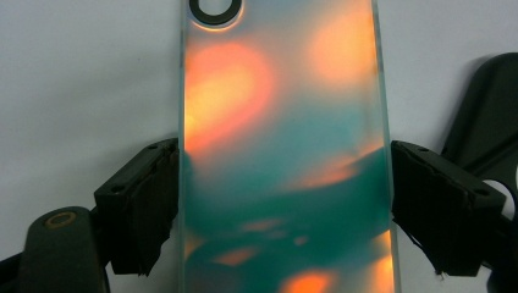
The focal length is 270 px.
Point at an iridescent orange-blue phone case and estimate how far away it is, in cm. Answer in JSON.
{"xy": [285, 198], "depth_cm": 8.2}
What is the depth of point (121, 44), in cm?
10.2
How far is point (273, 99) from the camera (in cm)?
8.4
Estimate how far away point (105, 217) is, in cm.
5.8
